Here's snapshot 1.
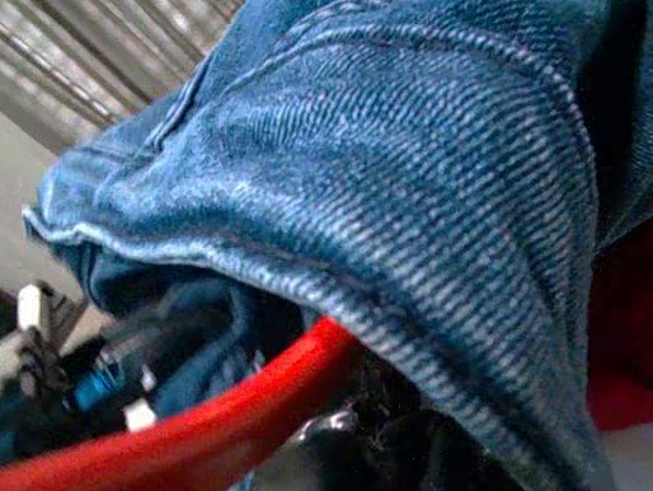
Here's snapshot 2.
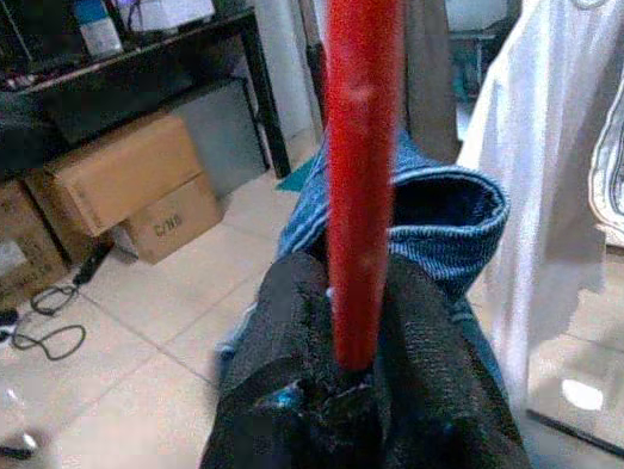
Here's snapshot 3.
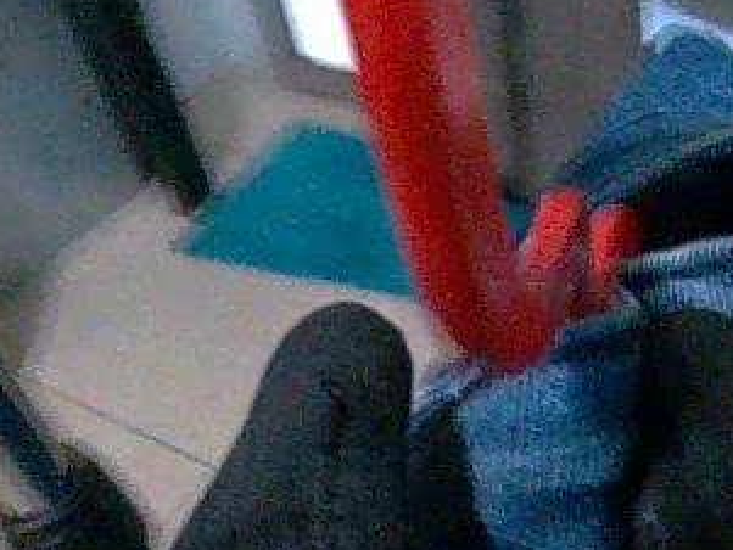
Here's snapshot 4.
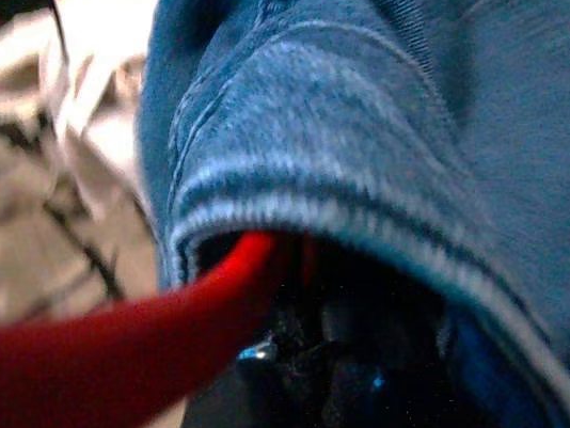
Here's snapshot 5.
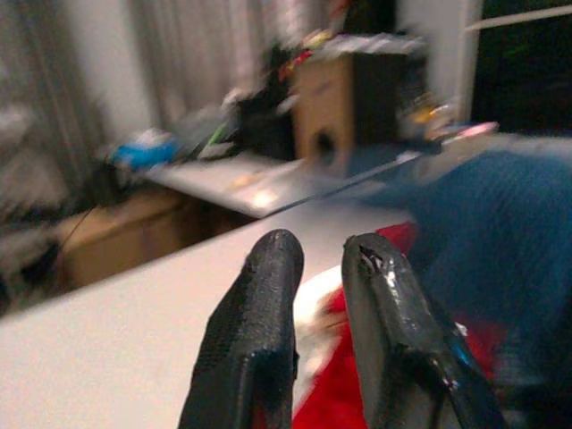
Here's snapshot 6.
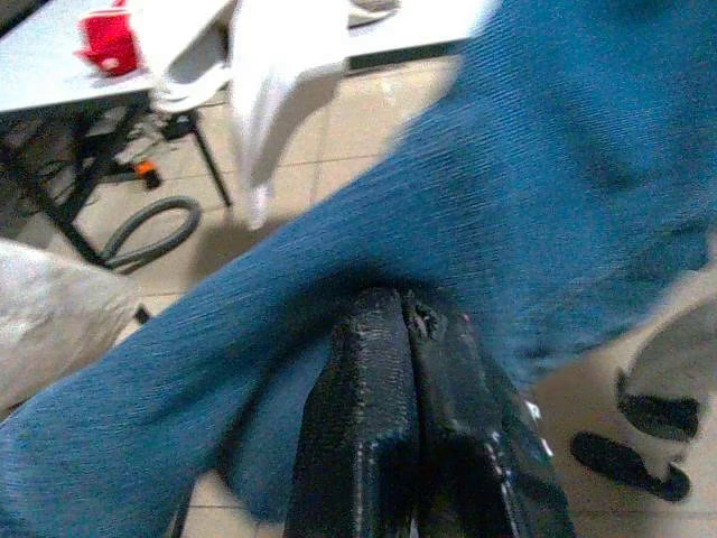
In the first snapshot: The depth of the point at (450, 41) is 0.063m.
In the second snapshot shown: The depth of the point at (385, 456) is 0.059m.
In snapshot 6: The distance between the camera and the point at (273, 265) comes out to 0.088m.
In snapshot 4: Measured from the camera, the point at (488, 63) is 0.098m away.
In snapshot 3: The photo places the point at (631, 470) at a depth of 0.087m.
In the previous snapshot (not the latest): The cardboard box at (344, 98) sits 0.902m from the camera.
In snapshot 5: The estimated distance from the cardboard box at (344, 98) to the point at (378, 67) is 0.142m.
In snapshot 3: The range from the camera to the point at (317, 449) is 0.071m.
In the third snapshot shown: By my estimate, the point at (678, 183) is 0.104m from the camera.
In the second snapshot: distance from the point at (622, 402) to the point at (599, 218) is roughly 0.601m
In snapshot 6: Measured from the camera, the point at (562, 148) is 0.096m away.
